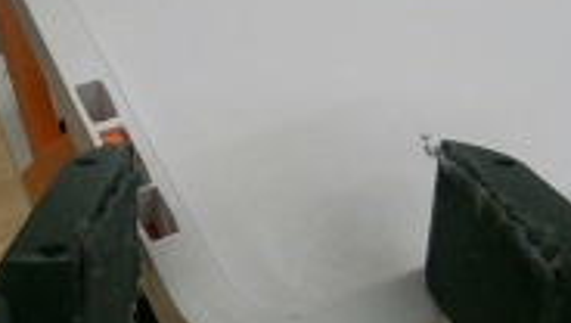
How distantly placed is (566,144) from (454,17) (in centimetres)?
4.3

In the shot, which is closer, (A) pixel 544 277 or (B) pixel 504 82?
(A) pixel 544 277

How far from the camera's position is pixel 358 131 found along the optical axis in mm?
115

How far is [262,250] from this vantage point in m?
0.095

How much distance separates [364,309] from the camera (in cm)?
9.0

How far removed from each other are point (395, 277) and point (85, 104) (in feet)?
0.185

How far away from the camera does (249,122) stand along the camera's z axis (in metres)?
0.112

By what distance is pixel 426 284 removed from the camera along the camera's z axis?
9.4cm

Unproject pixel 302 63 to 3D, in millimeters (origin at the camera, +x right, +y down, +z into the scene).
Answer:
(3, -19, 128)

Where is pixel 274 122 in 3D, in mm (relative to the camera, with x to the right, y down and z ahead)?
(-2, -7, 113)

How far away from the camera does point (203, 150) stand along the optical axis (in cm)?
10.4

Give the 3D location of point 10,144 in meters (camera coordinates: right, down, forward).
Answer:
(-0.135, -0.008, 0.317)

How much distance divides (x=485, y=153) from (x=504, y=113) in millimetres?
38

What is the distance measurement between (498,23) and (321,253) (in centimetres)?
8.0

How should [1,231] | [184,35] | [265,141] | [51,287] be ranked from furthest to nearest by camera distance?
[1,231]
[184,35]
[265,141]
[51,287]

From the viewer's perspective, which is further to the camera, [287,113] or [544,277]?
[287,113]

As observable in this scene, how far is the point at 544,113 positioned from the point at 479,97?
0.038ft

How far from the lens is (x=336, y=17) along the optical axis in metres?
0.143

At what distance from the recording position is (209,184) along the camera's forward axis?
0.100m

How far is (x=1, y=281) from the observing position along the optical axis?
0.217 ft

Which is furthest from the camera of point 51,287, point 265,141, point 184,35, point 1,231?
point 1,231
